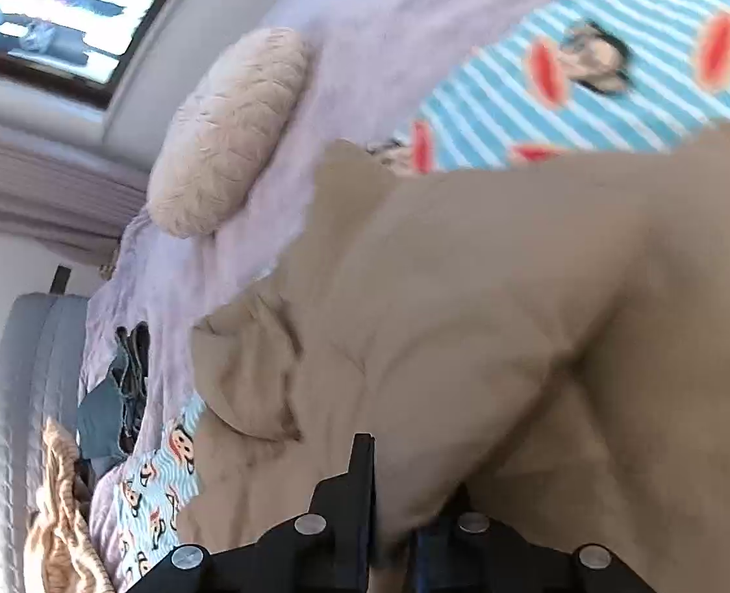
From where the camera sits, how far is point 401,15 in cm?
38.7

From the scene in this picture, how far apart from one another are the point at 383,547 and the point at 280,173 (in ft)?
1.525

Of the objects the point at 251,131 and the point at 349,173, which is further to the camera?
the point at 251,131

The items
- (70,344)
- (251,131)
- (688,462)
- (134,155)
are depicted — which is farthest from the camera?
(134,155)

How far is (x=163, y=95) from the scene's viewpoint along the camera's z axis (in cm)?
142.5

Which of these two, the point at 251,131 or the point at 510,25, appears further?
the point at 251,131

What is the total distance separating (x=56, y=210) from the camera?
1507 millimetres

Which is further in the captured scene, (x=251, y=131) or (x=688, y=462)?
(x=251, y=131)

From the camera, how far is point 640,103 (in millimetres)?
163

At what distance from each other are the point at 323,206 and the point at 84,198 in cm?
189.8

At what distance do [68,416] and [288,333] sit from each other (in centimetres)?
132.6

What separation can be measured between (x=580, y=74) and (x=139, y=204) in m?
1.959

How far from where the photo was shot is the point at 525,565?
59 mm

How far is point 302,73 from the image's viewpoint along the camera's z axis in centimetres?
51.9

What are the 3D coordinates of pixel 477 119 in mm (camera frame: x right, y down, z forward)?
(76, -126, 253)

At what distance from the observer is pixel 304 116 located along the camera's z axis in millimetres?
477

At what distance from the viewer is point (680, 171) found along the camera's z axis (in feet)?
0.393

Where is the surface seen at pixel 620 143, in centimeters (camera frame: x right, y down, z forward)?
(13.2, -8.6, 16.8)

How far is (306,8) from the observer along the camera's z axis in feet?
2.247

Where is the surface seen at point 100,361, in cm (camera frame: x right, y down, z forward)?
(-84.6, 17.9, 106.1)

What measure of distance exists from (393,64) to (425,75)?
0.211 ft

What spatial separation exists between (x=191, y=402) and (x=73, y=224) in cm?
178.7

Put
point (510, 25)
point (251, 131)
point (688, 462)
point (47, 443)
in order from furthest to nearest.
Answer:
point (47, 443) → point (251, 131) → point (510, 25) → point (688, 462)
